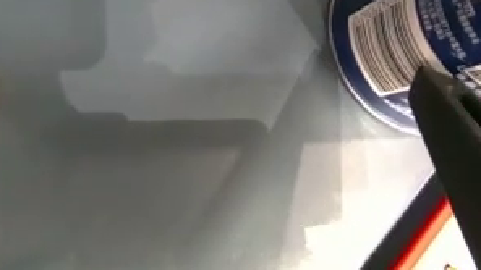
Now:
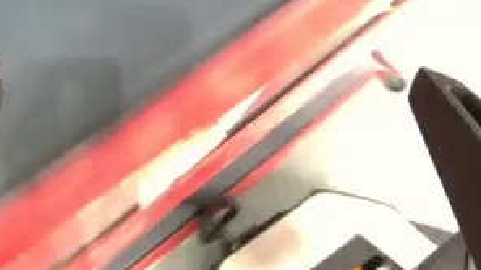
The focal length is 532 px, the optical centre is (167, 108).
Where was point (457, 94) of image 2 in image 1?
on the gripper
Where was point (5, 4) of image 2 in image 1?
out of view
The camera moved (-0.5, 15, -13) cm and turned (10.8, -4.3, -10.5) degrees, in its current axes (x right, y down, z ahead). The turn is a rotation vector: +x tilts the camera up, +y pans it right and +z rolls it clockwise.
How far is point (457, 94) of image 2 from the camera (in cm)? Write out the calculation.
Same point in image 1: it moves with the camera, so can't triangulate
Depth ≈ 11.2 cm
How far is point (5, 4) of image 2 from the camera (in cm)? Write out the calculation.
Same point in image 1: out of view, so can't triangulate
Depth ≈ 26.9 cm
